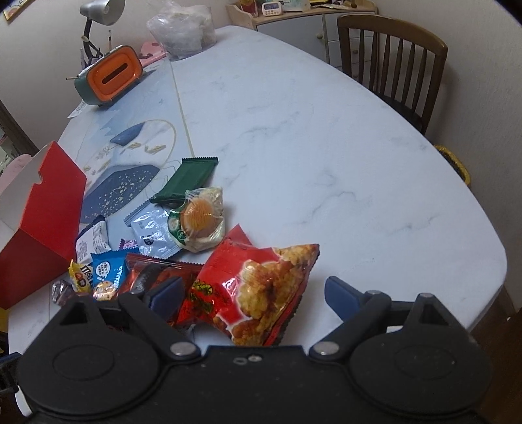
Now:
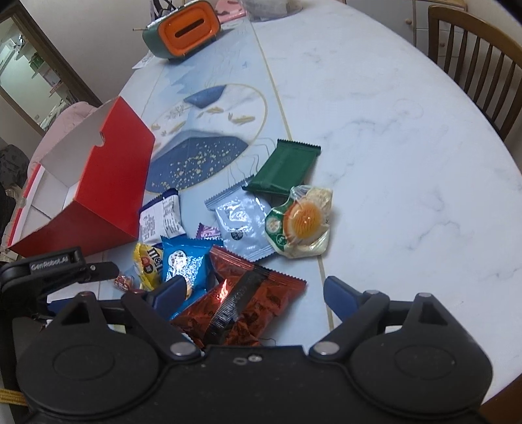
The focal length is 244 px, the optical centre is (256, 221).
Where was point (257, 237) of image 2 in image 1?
[165, 239]
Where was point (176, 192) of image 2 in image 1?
[103, 219]
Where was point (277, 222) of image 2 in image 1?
[176, 220]
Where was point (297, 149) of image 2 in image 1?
[197, 163]
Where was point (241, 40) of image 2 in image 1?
[160, 80]
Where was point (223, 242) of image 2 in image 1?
[139, 249]
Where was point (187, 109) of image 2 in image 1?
[112, 148]
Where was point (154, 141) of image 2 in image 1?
[85, 180]
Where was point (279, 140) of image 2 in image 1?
[183, 159]
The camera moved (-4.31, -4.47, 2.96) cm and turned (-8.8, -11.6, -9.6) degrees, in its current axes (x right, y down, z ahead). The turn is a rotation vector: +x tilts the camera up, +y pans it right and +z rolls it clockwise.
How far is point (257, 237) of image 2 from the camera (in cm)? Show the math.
Match in image 1: (165, 239)
Lens distortion: small
Without the rotation = (165, 239) rotated by (8.8, 11.6, 9.6) degrees = (219, 191)
Parallax in y = 191 − 237 = -46 px
Pixels from centre = 191 − 221 = -30 px
Depth = (focal length × move down − pixels from centre × move ahead) / parallax = (244 × (-4.47) − (-30) × 2.96) / (-46) = (-1090.68 − (-88.8)) / (-46) = -1001.88 / (-46) = 21.8 cm
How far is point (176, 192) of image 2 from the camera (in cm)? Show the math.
Match in image 1: (103, 219)
Lens distortion: too large to triangulate
Depth by eye ≈ 28.9 cm
